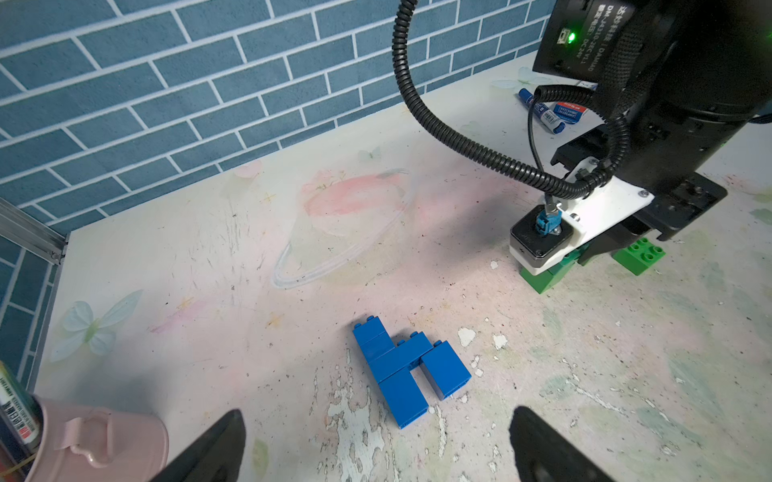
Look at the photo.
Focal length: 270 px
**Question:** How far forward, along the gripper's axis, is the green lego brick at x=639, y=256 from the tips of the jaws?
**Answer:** 213 mm forward.

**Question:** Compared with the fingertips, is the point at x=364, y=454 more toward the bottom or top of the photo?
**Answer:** Bottom.

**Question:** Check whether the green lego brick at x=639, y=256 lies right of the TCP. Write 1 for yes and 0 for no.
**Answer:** 1

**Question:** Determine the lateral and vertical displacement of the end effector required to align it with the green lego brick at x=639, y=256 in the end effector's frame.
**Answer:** 298 mm right; 50 mm down.

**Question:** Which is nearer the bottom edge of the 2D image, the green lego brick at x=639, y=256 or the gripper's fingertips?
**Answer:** The gripper's fingertips.

